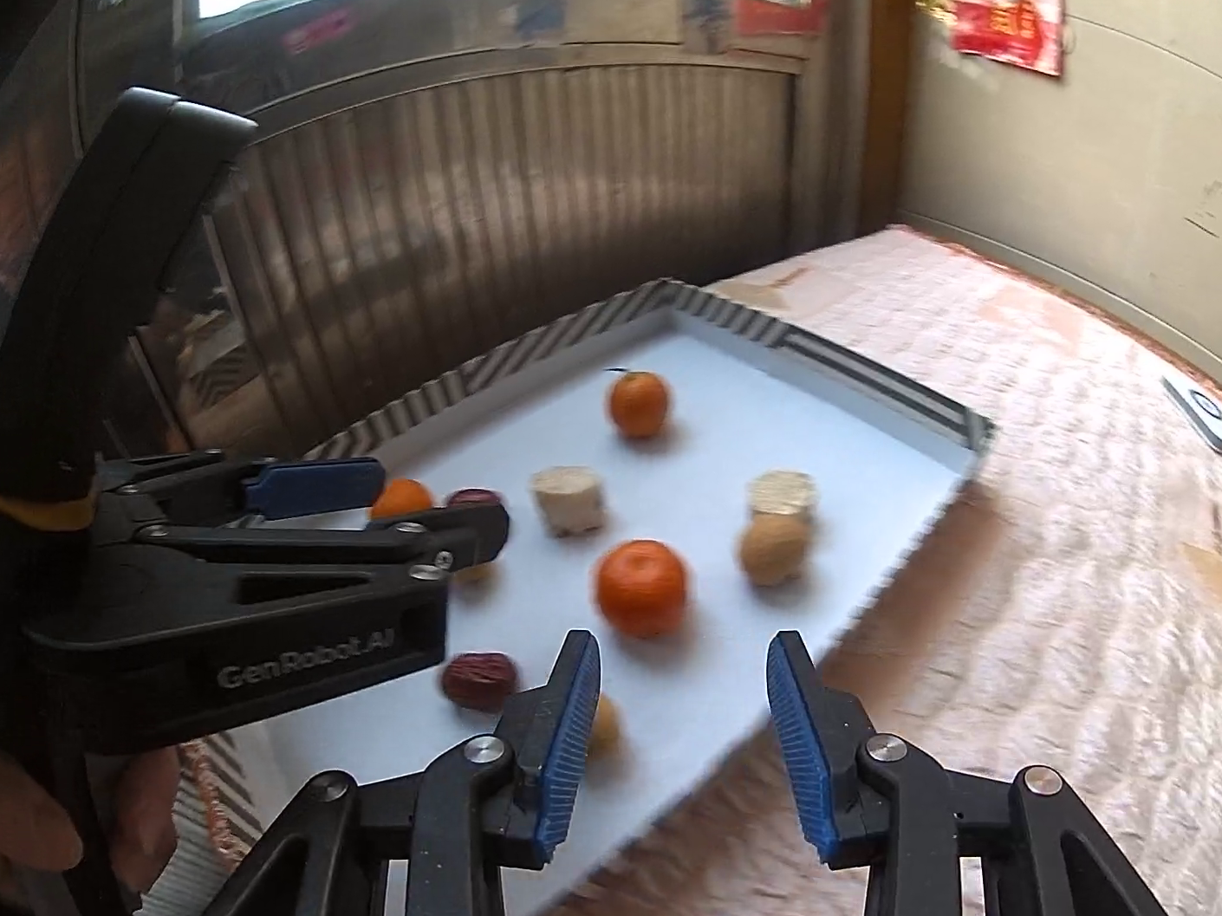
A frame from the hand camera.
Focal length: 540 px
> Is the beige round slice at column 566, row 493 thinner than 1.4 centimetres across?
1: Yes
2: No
2
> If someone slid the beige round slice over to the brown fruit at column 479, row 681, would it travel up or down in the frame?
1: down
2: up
1
